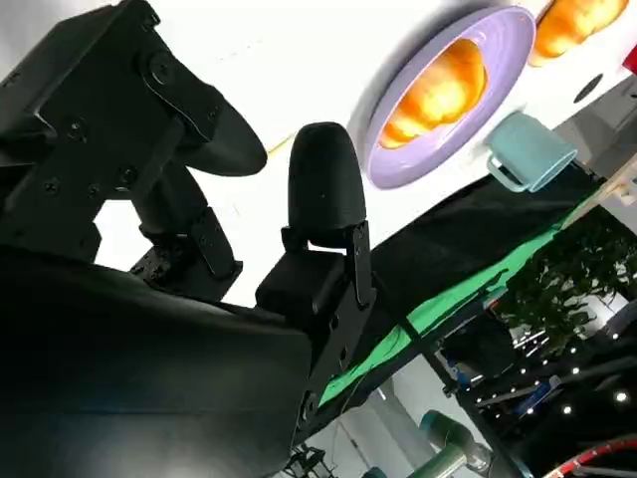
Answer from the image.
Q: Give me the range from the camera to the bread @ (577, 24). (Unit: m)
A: 0.37 meters.
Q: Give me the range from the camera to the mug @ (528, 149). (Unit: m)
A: 0.52 meters.
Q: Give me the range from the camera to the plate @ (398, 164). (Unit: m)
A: 0.42 meters.
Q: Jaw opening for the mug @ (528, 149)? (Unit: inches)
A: 4 inches.
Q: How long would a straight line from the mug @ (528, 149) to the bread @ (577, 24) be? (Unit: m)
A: 0.18 meters.
